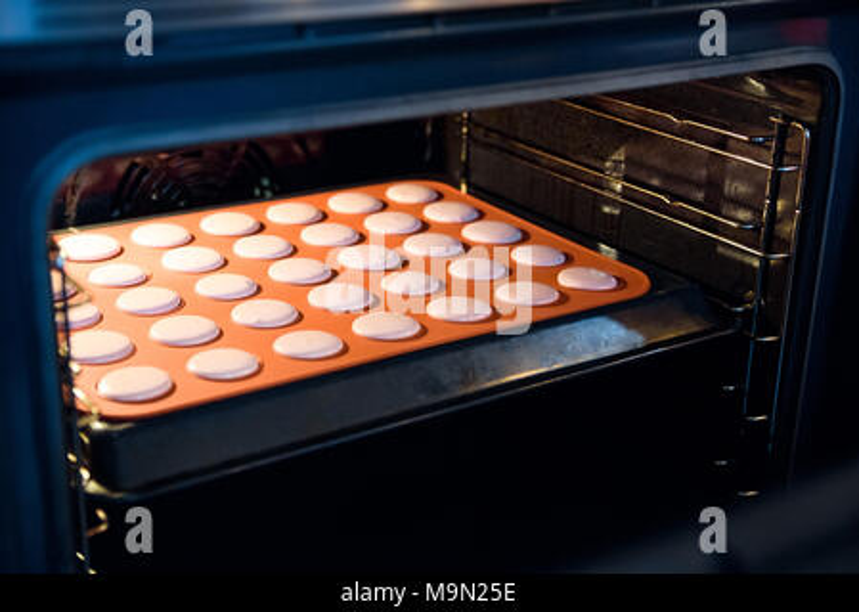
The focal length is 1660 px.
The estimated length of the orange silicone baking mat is 34.4 cm.
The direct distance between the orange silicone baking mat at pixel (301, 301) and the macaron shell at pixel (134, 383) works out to 16.0 cm.
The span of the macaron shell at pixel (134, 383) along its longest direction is 4.3 cm.
